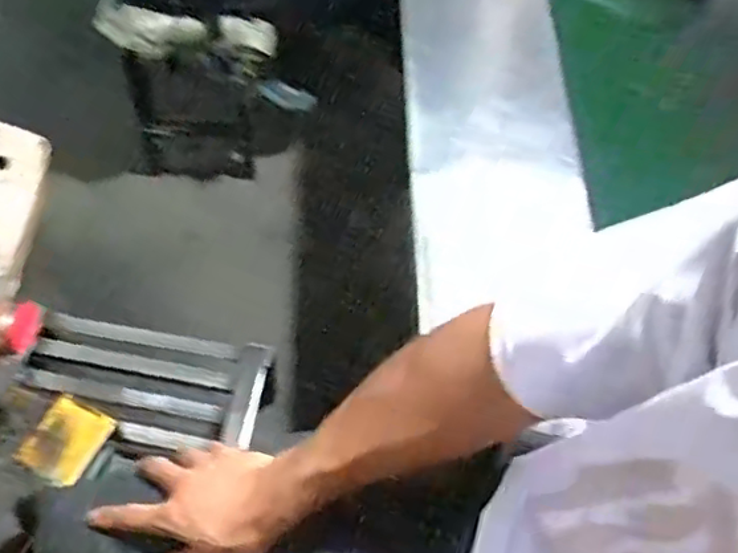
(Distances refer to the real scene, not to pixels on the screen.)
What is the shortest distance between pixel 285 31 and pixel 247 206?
20.40 inches

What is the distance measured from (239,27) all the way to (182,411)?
681 mm

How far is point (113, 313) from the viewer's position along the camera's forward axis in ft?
6.182

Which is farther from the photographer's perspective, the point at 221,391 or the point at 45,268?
the point at 45,268

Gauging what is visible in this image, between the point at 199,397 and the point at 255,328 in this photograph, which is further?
the point at 255,328

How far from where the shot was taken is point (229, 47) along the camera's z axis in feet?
4.348

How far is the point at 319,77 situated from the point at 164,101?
0.360 meters

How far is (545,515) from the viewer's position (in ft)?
1.447

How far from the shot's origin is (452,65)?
3.485 ft

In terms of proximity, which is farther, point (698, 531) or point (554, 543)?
point (554, 543)

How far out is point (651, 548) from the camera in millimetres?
356

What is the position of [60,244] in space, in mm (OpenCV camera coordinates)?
(-758, -78, 1777)

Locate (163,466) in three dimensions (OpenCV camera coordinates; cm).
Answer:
(-18.5, 17.0, 66.8)

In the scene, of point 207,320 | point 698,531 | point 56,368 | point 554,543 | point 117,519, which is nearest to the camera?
point 698,531

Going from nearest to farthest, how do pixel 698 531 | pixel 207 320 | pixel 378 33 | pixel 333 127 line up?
pixel 698 531 < pixel 378 33 < pixel 333 127 < pixel 207 320

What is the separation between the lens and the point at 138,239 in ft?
6.044

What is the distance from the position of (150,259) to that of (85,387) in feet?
2.300

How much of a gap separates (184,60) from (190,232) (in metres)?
0.491

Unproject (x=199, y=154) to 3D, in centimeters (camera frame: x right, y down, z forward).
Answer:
(-40.7, -29.2, 173.8)

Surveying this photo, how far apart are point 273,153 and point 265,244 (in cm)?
29.3

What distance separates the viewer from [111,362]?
1250 millimetres

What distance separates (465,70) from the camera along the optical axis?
3.546ft

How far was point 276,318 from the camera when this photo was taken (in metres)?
2.056
